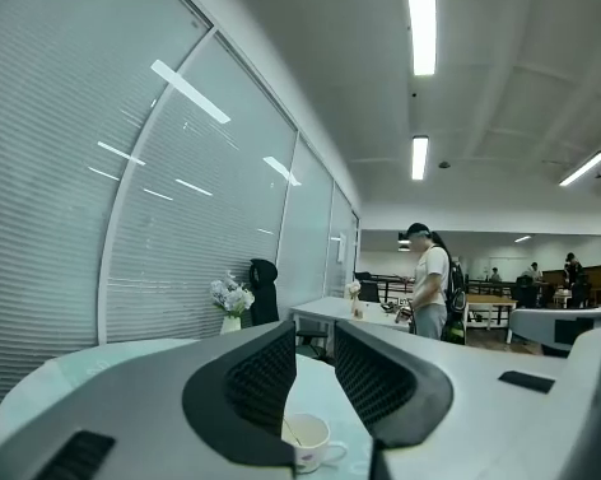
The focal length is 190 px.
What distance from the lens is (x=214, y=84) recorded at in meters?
0.848

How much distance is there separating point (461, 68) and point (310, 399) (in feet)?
11.601

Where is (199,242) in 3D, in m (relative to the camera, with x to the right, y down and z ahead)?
(-0.501, 0.017, 0.913)

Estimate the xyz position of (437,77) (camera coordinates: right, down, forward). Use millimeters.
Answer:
(1831, -2241, 1714)

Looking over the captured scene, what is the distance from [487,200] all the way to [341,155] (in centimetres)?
359.9

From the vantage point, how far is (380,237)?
466.3 cm

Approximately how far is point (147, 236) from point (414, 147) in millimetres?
2913

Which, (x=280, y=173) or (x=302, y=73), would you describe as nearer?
(x=280, y=173)

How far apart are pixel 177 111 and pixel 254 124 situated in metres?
0.554

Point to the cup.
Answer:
(308, 442)

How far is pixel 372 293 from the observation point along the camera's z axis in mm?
2860

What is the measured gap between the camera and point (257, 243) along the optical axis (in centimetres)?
129.4

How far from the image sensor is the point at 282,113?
4.669 feet

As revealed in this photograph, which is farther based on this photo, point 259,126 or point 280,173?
point 280,173

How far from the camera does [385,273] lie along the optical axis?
4.670 metres

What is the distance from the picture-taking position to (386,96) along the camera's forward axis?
2.124 m

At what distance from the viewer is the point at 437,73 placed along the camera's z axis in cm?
165.8

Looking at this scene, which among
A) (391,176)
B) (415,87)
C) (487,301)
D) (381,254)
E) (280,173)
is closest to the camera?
(280,173)
